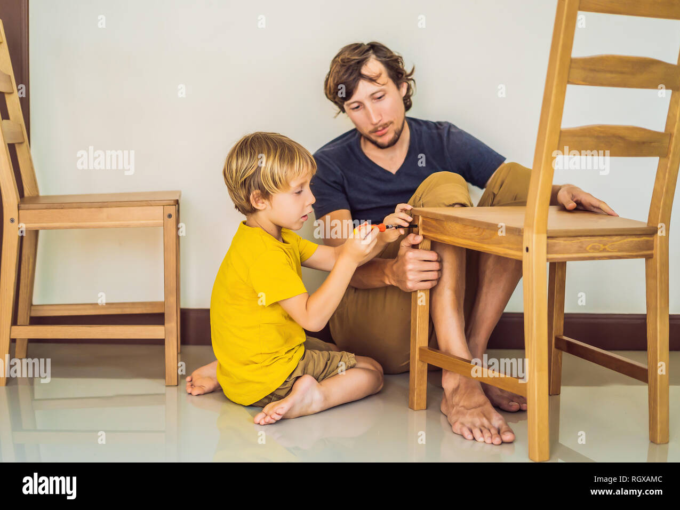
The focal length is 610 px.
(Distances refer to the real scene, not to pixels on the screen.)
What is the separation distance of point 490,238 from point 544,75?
3.52ft

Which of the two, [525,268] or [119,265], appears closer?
[525,268]

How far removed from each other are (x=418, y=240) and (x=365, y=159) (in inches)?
21.1

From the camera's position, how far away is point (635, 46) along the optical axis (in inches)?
81.7

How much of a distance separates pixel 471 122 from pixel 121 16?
1253 mm

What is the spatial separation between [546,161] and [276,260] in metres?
0.64

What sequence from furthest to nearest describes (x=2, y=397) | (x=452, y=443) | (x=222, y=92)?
(x=222, y=92) → (x=2, y=397) → (x=452, y=443)

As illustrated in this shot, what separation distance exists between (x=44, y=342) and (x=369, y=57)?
1.48 m

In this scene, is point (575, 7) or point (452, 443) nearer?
point (575, 7)

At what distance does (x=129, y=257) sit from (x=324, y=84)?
92cm

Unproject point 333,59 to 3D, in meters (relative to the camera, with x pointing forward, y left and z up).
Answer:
(1.85, 0.02, 0.59)

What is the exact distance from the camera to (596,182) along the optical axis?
6.98ft

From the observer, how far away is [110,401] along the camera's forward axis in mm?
1624

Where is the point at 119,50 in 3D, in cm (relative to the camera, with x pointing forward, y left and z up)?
(209, 76, 70)

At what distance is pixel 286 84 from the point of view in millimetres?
2102

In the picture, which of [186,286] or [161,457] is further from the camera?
[186,286]

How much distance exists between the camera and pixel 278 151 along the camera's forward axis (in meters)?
1.46

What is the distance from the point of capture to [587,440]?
1.38 m

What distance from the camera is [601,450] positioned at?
1.32 meters

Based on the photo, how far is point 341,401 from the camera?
157 centimetres

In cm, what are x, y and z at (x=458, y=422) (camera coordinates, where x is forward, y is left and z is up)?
(141, -28, -39)

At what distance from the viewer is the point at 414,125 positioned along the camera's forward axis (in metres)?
2.00

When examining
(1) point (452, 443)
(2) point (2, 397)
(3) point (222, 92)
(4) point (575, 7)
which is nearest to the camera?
(4) point (575, 7)
